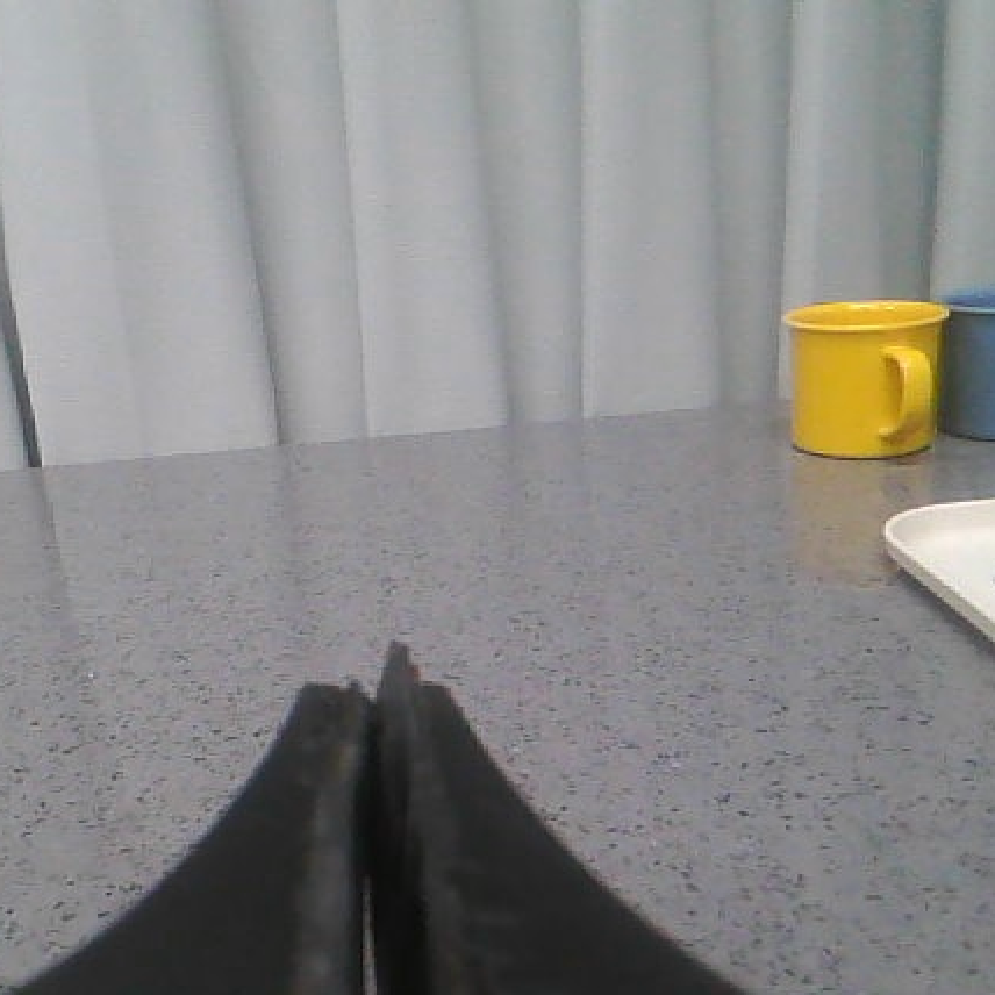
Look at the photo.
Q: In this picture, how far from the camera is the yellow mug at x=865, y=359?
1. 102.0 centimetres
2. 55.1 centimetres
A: 2
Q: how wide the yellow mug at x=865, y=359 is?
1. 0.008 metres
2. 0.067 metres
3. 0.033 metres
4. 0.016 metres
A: 2
